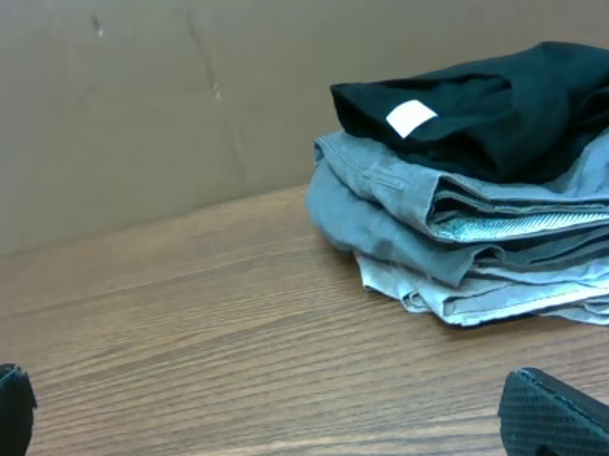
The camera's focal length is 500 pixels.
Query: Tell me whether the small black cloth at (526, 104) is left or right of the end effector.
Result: Right
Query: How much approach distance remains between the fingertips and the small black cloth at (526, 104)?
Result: 27.4cm
